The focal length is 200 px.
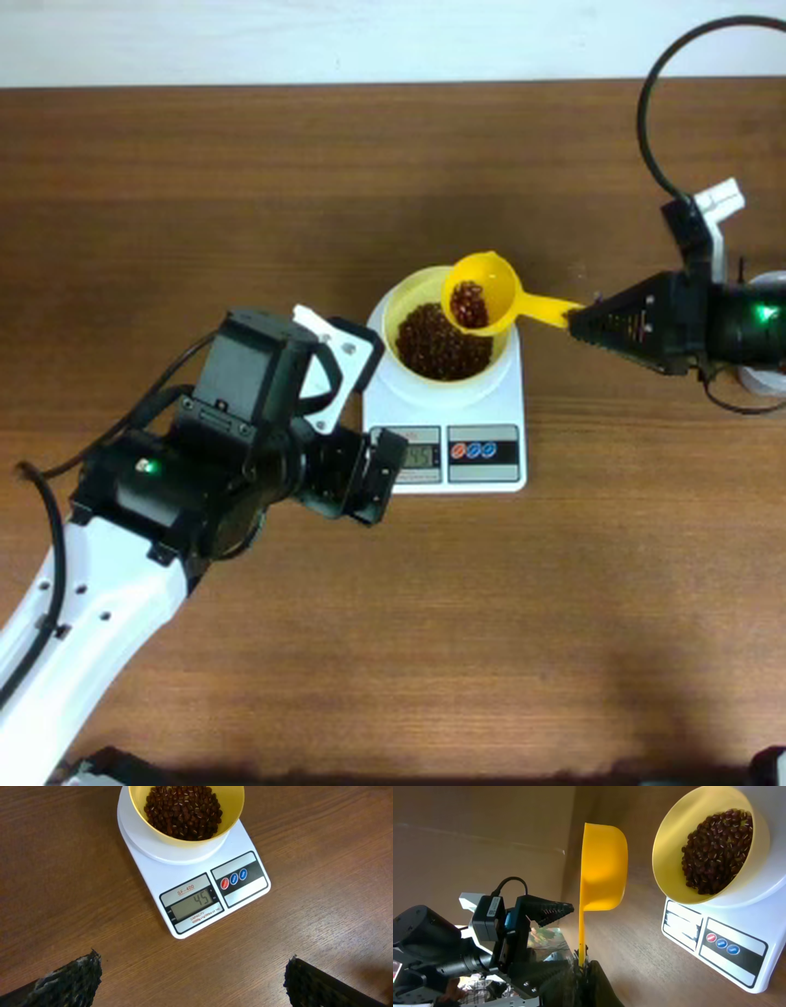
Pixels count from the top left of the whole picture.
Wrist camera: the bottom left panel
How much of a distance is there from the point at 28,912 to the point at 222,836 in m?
0.256

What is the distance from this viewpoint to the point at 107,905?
254 millimetres

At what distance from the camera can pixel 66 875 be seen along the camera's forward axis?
0.251 metres

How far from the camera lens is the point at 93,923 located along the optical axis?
0.814 feet

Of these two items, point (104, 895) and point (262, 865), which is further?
point (262, 865)

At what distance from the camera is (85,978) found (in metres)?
0.083

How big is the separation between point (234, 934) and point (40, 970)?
242 millimetres

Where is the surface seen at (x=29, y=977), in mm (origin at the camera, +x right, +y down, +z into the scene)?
(-194, 93, 229)

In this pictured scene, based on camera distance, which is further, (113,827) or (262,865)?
(262,865)

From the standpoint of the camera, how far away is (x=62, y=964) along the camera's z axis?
0.236 m

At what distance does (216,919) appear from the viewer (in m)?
0.258

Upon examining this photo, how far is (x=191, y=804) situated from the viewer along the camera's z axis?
9.44 inches

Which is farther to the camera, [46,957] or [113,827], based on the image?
[113,827]

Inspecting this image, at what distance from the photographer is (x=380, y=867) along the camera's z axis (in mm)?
330

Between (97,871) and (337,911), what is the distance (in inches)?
13.95

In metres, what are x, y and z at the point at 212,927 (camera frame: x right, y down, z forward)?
(0.021, 0.042, 0.271)

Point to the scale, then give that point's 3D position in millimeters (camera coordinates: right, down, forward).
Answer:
(153,871), at (-53, -31, 246)

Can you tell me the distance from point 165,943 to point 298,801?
306 mm
